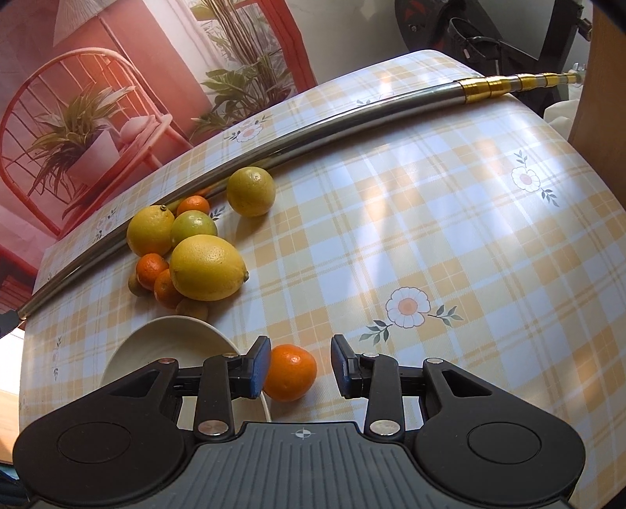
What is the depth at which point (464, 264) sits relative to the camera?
18.8 cm

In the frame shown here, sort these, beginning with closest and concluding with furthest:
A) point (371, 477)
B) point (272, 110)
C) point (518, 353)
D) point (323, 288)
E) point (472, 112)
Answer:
point (371, 477), point (518, 353), point (323, 288), point (472, 112), point (272, 110)

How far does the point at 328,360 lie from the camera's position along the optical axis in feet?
0.640

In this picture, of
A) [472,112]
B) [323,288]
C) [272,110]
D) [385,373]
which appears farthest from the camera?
[272,110]

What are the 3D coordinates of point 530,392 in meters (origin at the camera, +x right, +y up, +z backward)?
(0.150, -0.076, -0.133)

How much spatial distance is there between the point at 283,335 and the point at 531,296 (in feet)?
0.614

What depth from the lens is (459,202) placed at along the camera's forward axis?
209mm

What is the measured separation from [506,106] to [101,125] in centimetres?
75.3

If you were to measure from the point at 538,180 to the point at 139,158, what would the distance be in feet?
2.529

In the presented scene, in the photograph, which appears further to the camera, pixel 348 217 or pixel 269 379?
pixel 348 217

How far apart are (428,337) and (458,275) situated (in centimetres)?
5.1

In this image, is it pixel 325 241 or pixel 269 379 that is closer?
pixel 269 379

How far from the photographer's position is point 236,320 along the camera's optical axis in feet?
0.771

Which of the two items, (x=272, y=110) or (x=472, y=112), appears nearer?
(x=472, y=112)

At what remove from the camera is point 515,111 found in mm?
224

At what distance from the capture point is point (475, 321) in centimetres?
16.9

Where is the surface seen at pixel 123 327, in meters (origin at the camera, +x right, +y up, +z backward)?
(-0.196, -0.059, -0.282)

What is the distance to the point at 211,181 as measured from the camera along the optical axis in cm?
29.3

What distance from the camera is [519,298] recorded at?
16.1 centimetres

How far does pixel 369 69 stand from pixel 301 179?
0.799 feet

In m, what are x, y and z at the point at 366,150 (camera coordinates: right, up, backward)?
(0.067, 0.122, -0.266)

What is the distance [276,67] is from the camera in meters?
0.717

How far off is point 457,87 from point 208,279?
0.316m
